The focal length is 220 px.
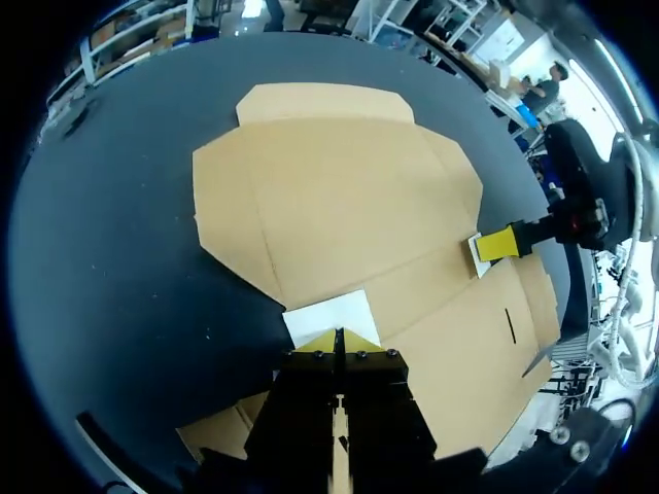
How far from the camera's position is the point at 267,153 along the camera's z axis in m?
0.135

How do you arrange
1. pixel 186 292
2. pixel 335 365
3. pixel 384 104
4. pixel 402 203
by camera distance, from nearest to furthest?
pixel 335 365
pixel 186 292
pixel 402 203
pixel 384 104

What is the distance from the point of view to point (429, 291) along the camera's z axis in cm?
14.5

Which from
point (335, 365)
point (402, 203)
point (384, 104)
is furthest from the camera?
point (384, 104)

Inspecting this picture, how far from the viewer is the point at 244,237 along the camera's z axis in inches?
4.47

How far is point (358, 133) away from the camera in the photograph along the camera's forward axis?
170mm

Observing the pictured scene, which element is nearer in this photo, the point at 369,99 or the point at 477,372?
the point at 477,372

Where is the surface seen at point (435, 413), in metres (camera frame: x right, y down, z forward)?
(0.073, 0.121, 0.120)

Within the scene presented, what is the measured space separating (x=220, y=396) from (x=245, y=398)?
0.015 m

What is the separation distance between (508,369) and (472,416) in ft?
0.235

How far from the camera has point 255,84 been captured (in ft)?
0.510

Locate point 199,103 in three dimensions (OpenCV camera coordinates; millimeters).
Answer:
(-128, -139, 131)

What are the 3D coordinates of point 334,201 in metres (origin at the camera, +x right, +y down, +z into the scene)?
(-0.003, -0.035, 0.141)

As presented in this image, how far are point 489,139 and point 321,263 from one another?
1.351 feet

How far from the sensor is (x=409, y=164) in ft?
0.583

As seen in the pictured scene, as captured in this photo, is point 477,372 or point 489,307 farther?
point 489,307

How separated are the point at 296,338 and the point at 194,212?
0.097 meters

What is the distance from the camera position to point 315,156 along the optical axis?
0.147 m

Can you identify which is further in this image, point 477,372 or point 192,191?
point 477,372

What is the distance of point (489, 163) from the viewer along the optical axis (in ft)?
0.832

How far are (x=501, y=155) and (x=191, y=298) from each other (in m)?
0.489

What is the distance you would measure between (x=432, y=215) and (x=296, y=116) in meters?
0.142

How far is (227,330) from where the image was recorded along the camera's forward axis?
0.099m
